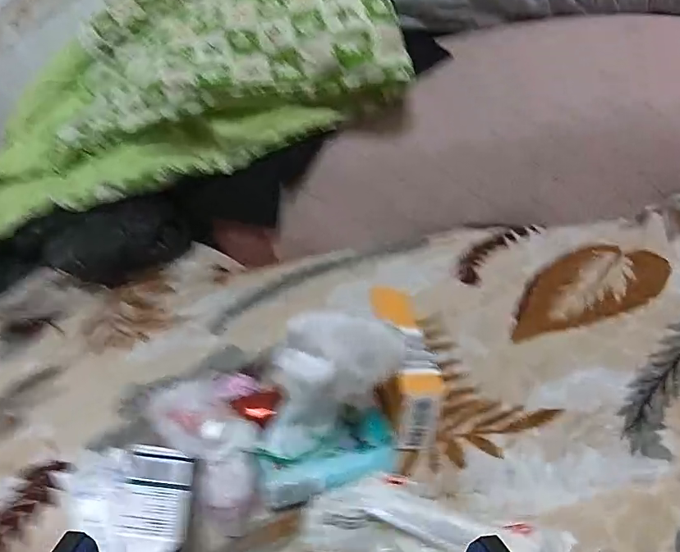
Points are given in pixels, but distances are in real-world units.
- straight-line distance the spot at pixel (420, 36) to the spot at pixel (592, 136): 219 mm.
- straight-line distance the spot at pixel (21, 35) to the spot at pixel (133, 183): 611 mm.
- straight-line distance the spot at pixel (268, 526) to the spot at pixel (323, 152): 407 mm.
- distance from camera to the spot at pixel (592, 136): 477 mm.
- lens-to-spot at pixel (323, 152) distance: 552 mm.
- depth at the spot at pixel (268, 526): 257 mm.
